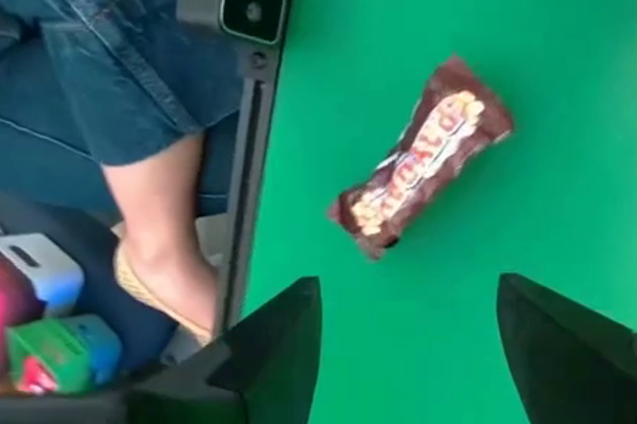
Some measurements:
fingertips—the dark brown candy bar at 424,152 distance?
10.7 cm
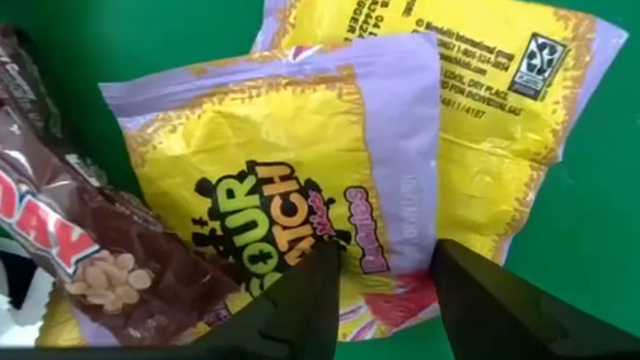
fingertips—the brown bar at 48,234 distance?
7.7 cm
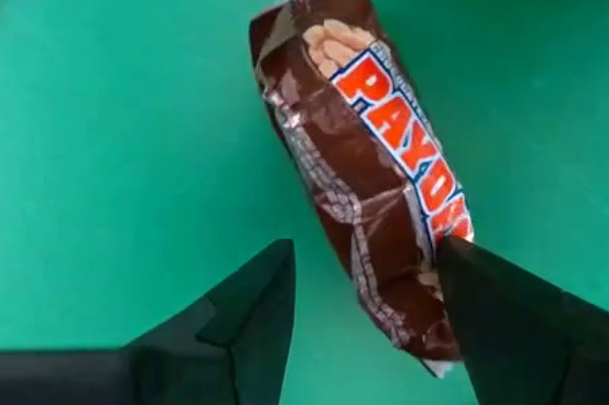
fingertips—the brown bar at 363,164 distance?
2.8 cm
